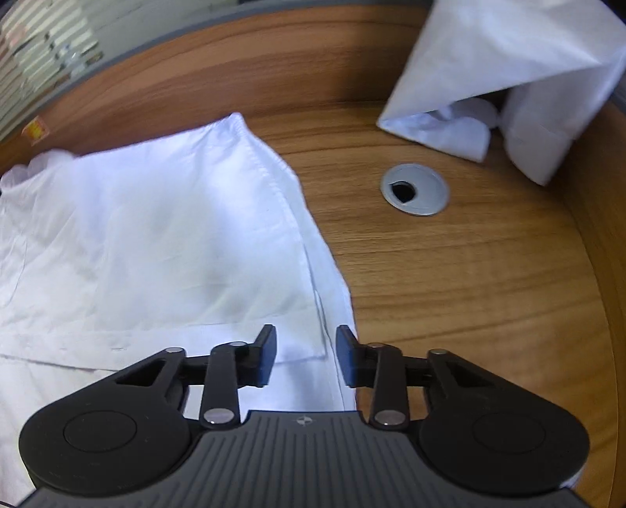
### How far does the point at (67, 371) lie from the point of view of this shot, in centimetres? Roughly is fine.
18 cm.

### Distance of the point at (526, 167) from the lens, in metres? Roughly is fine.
0.20 m.

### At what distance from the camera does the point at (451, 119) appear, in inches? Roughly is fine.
9 in.

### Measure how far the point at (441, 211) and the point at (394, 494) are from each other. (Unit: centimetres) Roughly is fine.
22 cm.

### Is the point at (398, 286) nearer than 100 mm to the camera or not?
No.

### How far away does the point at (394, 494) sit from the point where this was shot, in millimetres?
36 mm.

